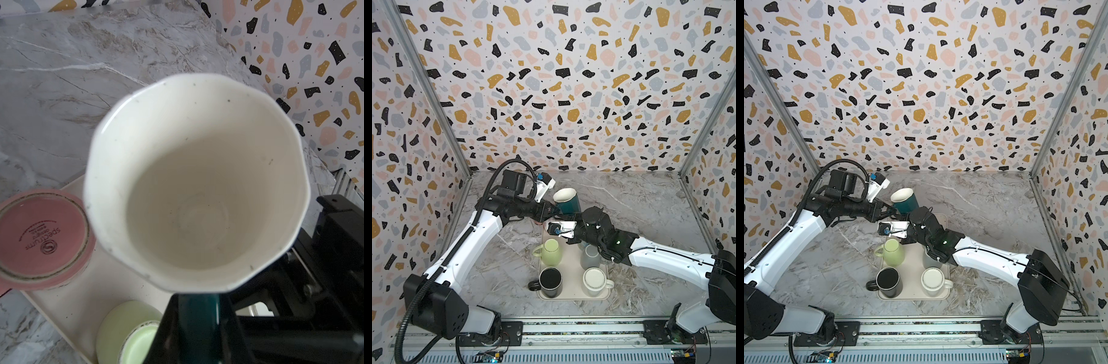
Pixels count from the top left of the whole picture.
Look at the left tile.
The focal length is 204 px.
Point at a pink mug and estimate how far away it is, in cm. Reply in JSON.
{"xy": [37, 236], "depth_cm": 18.4}
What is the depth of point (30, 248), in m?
0.179
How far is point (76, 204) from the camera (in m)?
0.204
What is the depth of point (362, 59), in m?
0.541
